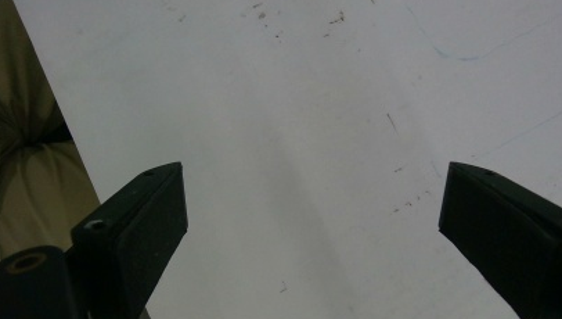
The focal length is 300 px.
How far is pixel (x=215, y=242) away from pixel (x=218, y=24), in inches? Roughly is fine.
7 inches

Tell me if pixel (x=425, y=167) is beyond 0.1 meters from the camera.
yes

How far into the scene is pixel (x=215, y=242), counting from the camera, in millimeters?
233 millimeters

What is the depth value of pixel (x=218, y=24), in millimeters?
254 millimeters

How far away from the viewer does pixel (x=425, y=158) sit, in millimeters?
239 millimeters

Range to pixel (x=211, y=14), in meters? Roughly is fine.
0.26 meters

